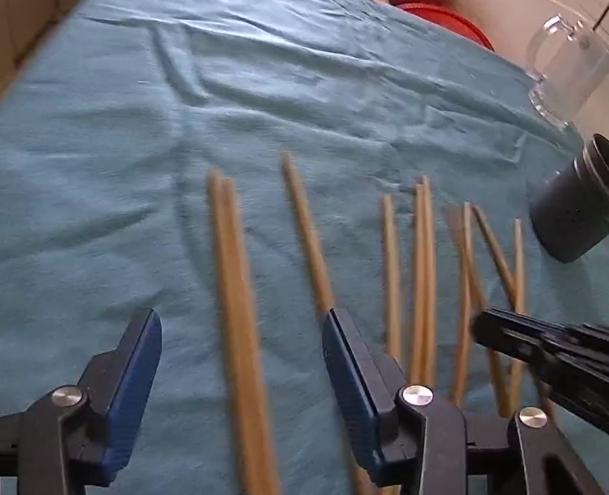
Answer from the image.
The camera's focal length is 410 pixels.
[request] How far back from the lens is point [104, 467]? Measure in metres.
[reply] 0.063 metres
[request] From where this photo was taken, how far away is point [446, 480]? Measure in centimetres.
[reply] 5.9 centimetres
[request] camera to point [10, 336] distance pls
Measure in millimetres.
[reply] 155 millimetres
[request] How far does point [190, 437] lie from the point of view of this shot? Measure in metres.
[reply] 0.168 metres
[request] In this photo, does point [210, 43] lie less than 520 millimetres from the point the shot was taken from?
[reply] yep
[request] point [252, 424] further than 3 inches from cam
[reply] yep
